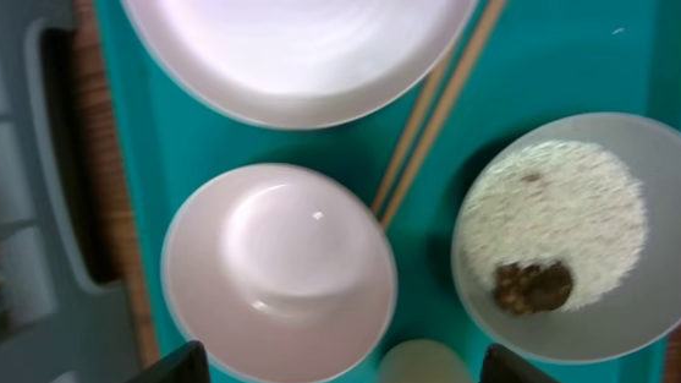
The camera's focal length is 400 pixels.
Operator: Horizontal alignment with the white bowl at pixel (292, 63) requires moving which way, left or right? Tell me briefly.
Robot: Left, judging by the image.
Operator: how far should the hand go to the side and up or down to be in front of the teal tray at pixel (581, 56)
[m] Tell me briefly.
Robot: Approximately 0.123 metres right and 0.063 metres up.
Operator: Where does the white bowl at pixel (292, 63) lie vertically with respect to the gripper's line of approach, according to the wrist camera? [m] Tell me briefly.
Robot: 0.058 metres up in the wrist view.
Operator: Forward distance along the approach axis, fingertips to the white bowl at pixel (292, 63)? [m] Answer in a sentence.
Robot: It's 0.161 metres.
